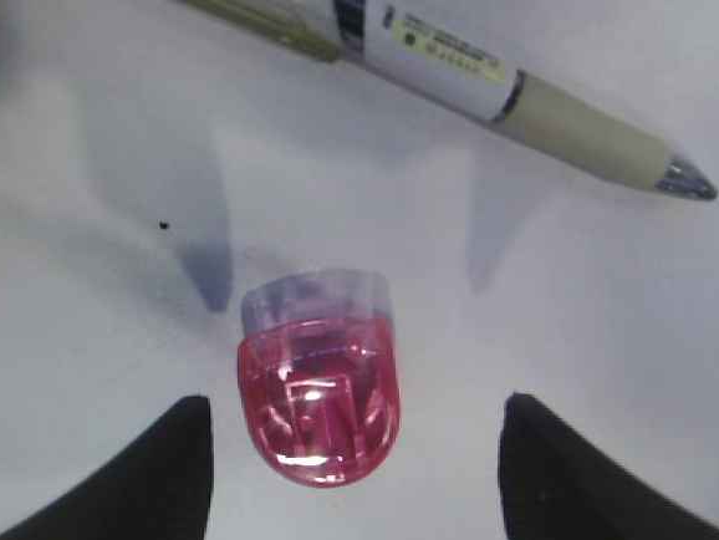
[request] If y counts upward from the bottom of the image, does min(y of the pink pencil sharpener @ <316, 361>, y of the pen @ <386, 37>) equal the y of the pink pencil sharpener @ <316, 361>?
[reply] yes
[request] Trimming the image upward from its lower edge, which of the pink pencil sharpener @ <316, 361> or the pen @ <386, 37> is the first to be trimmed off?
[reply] the pink pencil sharpener
